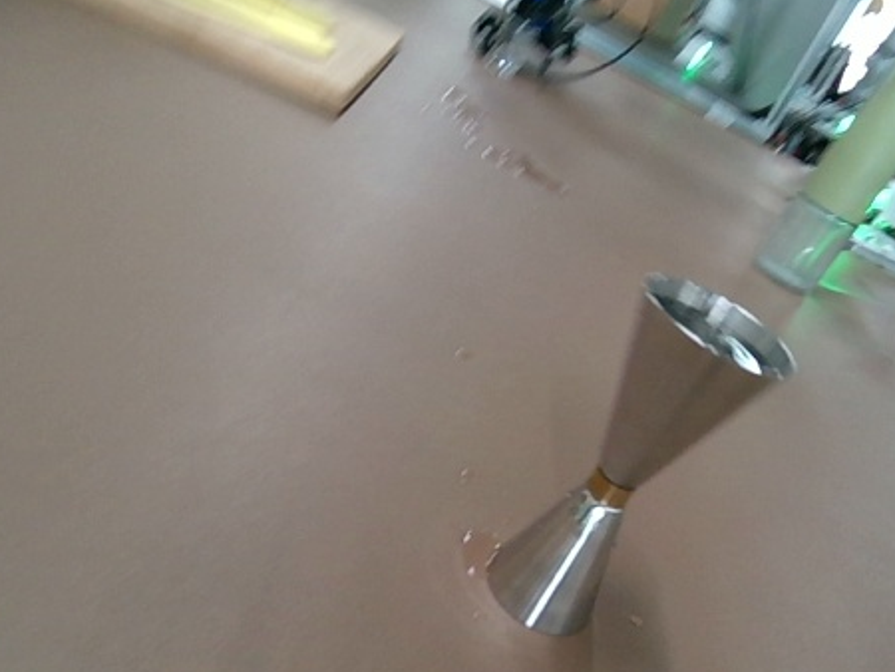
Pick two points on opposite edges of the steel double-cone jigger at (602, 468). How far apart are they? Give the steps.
True span: about 12.4 cm
Edges: (495, 599), (738, 304)
Apparent span = sqrt((738 - 495)^2 + (599 - 304)^2) = 382 px
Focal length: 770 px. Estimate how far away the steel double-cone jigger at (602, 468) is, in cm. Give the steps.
Depth = focal length * true span / apparent span = 770 * 12.4 / 382 = 25.0 cm
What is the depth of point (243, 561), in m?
0.23
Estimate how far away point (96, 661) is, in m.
0.18
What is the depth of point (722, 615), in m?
0.31
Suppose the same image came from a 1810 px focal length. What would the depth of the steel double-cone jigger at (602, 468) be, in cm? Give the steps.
Depth = focal length * true span / apparent span = 1810 * 12.4 / 382 = 58.8 cm
